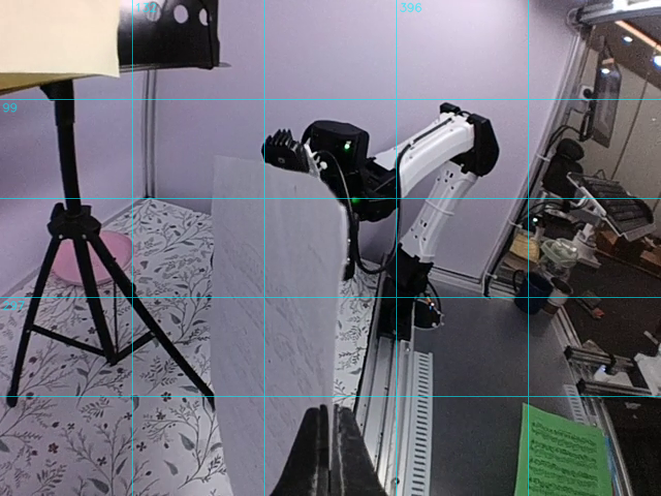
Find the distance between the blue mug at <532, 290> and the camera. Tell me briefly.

Approximately 31.8 inches.

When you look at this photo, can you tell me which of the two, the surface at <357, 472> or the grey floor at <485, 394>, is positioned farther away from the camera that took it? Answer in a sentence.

My answer is the grey floor at <485, 394>.

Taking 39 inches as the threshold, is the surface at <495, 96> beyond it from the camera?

No.

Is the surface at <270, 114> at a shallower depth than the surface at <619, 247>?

Yes.

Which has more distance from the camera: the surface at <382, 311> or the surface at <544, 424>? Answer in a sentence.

The surface at <382, 311> is farther.

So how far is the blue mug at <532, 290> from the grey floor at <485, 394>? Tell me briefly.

About 14.3 inches apart.

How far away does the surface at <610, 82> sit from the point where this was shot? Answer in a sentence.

That's 19.9 inches.

